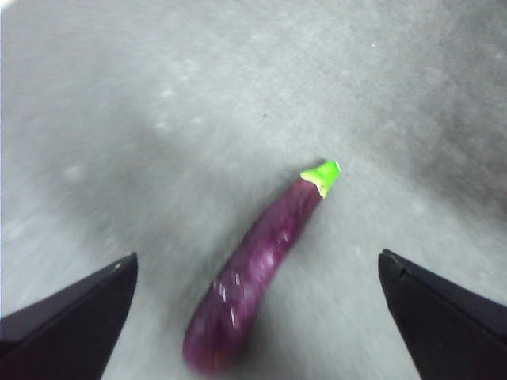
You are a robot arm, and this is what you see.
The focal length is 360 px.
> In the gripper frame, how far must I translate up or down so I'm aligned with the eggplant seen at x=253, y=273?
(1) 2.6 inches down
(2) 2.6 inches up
(1)
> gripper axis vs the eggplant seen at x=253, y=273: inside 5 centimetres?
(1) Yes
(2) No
(2)
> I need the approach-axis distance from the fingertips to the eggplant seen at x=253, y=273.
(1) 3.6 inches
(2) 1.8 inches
(1)
